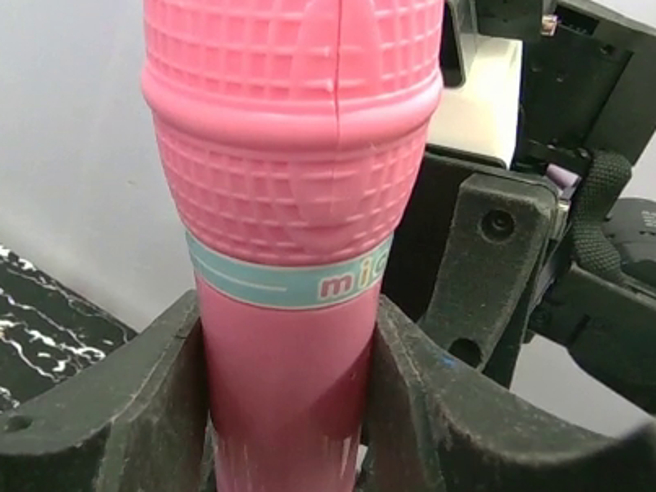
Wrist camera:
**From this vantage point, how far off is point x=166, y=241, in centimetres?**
69.5 cm

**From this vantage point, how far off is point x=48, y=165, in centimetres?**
70.6 cm

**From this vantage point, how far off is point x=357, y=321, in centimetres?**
11.0 cm

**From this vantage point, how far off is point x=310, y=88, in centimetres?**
7.8 cm

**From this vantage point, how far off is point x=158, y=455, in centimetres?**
8.1 cm

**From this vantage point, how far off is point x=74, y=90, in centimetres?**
65.7 cm

